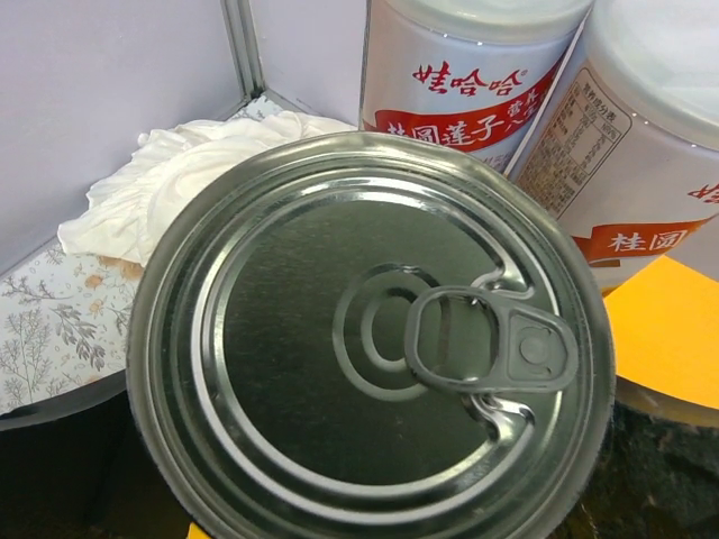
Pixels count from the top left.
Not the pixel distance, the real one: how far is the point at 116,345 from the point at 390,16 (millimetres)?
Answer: Straight line: 538 millimetres.
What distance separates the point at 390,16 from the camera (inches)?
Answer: The camera is 4.8 inches from the point at 390,16.
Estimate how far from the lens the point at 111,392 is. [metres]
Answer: Depth: 0.086 metres.
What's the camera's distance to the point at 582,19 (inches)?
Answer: Around 4.7 inches.
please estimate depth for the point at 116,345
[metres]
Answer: About 0.532 metres from the camera.
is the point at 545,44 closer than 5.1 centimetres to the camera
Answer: no
